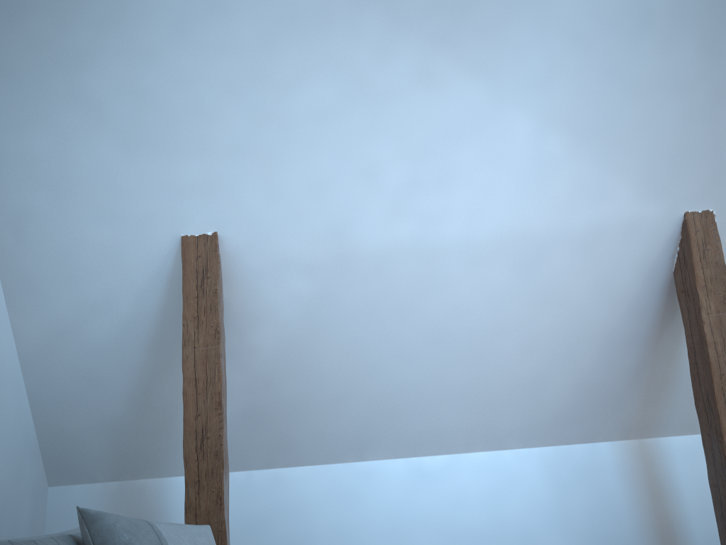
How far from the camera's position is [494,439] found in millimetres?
3158

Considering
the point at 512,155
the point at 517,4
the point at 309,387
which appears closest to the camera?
the point at 517,4

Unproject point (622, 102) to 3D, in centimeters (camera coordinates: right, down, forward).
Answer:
(108, -71, 263)

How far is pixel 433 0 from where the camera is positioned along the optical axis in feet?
7.92

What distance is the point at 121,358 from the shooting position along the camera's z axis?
2.79 meters

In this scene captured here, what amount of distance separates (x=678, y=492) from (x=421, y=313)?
1.64m

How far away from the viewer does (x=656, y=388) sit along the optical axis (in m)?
3.15

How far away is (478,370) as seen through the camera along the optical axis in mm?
3008

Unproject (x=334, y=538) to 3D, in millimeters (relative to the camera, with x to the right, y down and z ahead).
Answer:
(-136, 1262, 2988)

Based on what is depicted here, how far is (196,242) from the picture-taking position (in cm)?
263

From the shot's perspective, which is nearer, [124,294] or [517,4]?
[517,4]

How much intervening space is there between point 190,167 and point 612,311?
2.02m

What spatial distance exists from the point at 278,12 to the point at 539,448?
7.82 ft

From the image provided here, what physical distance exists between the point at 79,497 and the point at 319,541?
115 centimetres

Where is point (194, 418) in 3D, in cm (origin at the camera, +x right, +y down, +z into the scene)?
(-67, 58, 249)

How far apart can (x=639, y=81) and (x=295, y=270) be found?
1646 millimetres

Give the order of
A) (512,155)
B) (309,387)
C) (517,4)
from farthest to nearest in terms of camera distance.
(309,387), (512,155), (517,4)

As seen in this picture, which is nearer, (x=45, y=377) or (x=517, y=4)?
(x=517, y=4)

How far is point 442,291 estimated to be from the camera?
284 cm

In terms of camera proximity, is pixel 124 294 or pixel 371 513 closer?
pixel 124 294

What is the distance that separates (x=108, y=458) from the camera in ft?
9.70

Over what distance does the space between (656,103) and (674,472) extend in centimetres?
185

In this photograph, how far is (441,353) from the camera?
295 cm
